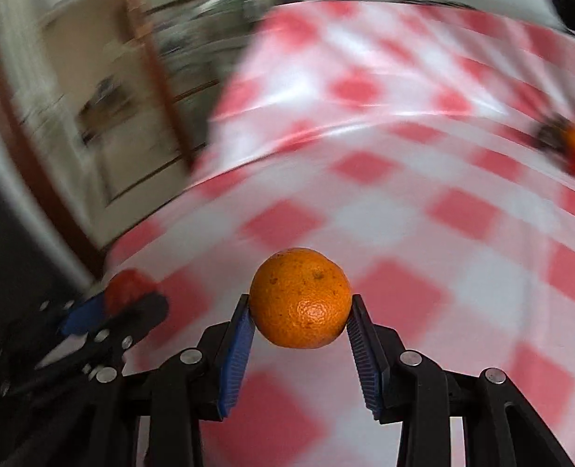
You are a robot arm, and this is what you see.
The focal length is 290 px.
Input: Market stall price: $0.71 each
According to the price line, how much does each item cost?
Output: $0.71 each
Input: depth of the orange near [300, 299]
Output: 10.2 cm
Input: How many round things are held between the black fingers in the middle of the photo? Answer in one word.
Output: One
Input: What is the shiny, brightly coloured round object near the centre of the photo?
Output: It is an orange.
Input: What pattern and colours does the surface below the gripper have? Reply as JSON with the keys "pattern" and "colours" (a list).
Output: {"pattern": "checked", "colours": ["red", "white"]}
Input: If I'm looking through this camera, how far away is pixel [147, 285]?
Output: 15.4 cm
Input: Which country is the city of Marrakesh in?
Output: Marrakesh is in Morocco.
